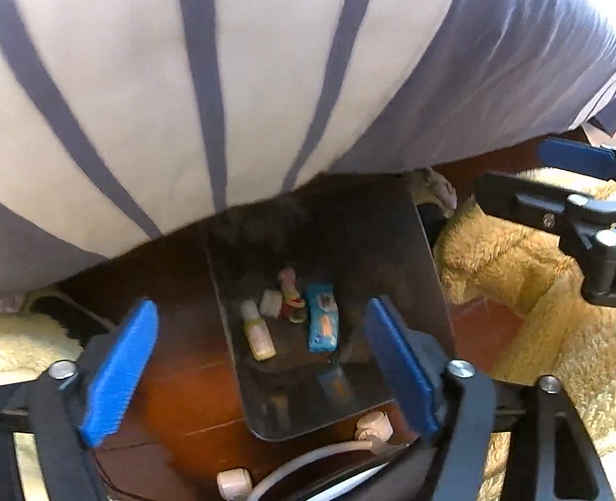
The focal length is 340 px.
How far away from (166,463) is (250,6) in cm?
52.6

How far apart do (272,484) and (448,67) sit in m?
0.451

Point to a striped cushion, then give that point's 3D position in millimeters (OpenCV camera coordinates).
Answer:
(164, 41), at (-39, -59, 76)

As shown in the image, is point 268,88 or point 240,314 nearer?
point 268,88

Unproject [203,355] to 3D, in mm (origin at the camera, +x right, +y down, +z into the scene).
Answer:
(-137, 146, 433)

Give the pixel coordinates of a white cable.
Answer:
(308, 456)

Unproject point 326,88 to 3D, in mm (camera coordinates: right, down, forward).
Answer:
(9, -68, 133)

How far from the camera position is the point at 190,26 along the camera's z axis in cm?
7.6

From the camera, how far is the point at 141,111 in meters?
0.098

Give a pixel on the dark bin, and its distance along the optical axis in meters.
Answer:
(423,277), 0.304 meters

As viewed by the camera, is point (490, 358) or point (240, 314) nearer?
point (240, 314)

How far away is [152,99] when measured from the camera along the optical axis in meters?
0.096

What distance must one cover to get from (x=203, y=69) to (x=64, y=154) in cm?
6.0

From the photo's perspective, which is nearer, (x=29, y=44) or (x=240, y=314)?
(x=29, y=44)

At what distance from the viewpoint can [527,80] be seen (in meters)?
0.177

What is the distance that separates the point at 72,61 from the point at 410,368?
125 millimetres

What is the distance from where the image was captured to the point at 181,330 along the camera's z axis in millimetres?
432

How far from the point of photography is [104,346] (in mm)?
78

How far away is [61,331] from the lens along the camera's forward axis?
0.273m

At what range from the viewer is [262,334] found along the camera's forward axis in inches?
17.13
